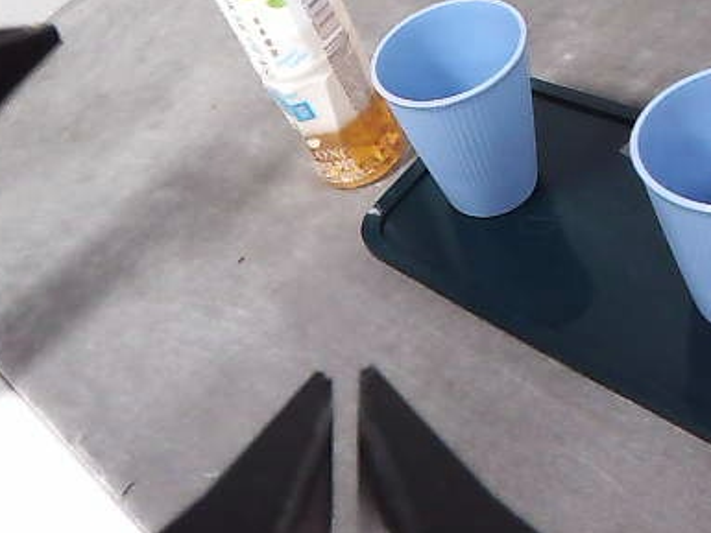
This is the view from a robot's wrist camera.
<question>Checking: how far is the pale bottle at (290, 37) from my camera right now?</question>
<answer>0.469 m</answer>
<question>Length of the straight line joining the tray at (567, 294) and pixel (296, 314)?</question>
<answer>0.159 m</answer>
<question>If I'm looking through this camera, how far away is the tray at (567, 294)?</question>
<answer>0.439 m</answer>
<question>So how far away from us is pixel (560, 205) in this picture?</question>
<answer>0.475 m</answer>
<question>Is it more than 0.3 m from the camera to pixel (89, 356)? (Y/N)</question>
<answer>Y</answer>
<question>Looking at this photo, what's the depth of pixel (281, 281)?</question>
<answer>0.521 m</answer>
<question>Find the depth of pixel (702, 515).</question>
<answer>0.359 m</answer>
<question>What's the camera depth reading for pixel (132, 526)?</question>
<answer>0.454 m</answer>
